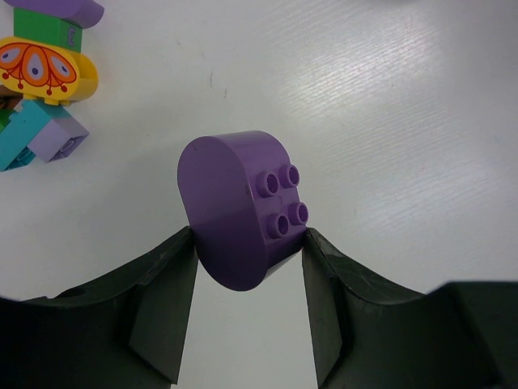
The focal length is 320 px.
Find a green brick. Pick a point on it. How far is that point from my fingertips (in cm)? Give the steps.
Where the fingertips would meet: at (248, 233), depth ≈ 14.9 cm
Green brick: at (33, 26), depth ≈ 22.3 cm
Ahead = object depth − fingertip depth = 22.3 − 14.9 = 7.4 cm
Right of the fingertips ≈ -15.6 cm
Down from the fingertips ≈ -13.9 cm
Distance = √(ahead² + right² + down²) = √(7.4² + (-15.6)² + (-13.9)²) = 22.2 cm
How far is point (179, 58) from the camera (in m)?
0.261
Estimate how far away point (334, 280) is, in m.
0.084
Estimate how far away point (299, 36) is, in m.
0.259
